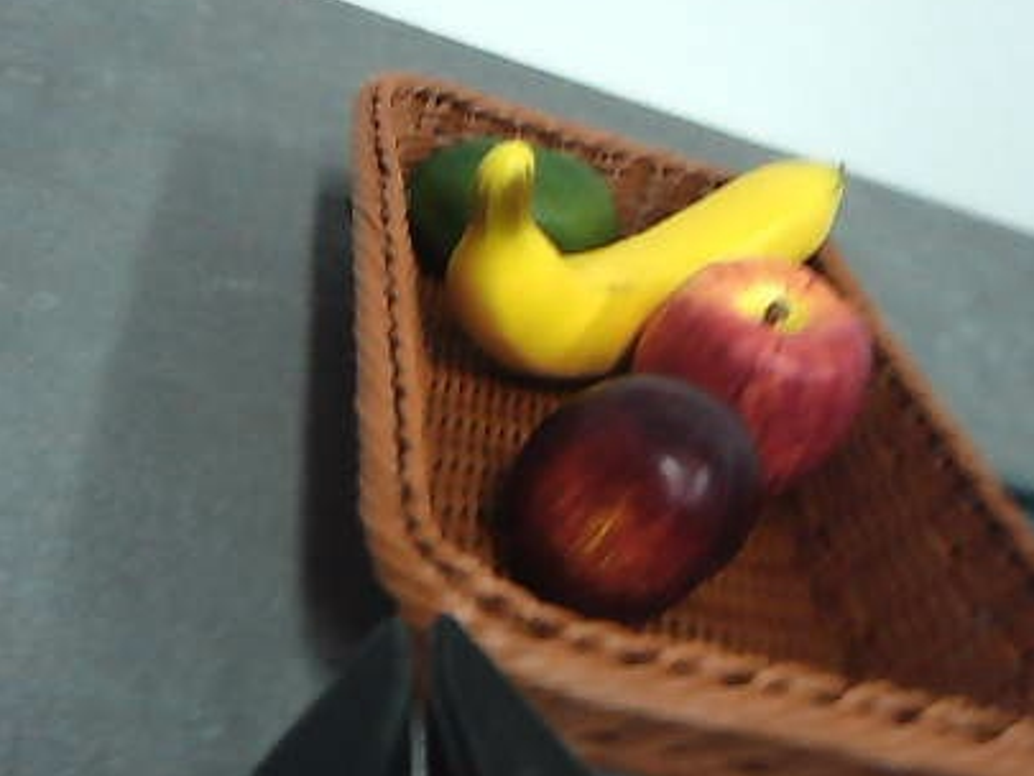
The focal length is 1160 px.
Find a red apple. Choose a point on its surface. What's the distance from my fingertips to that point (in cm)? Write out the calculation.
Where the fingertips would meet: at (429, 652), depth ≈ 12.3 cm
Red apple: at (767, 361), depth ≈ 34.2 cm
Ahead = object depth - fingertip depth = 34.2 - 12.3 = 21.9 cm
Right of the fingertips ≈ 10.1 cm
Down from the fingertips ≈ -3.4 cm
Distance = √(ahead² + right² + down²) = √(21.9² + 10.1² + (-3.4)²) = 24.4 cm
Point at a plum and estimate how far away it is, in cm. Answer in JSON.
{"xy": [624, 491], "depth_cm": 28.8}
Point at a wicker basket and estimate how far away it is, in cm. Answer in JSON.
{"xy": [859, 716], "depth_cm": 25.3}
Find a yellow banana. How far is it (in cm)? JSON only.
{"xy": [603, 284], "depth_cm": 37.7}
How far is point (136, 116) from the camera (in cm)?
47.9
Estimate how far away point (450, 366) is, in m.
0.391
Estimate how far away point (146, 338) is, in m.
0.360
